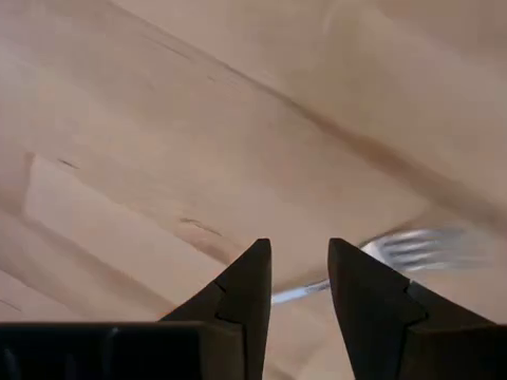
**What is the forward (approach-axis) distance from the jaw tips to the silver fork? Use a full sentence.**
Counting only the direction the gripper points, the silver fork is ahead of the jaw tips by 4.1 cm.

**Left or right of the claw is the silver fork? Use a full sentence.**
In this image, the silver fork sits on the gripper's right.

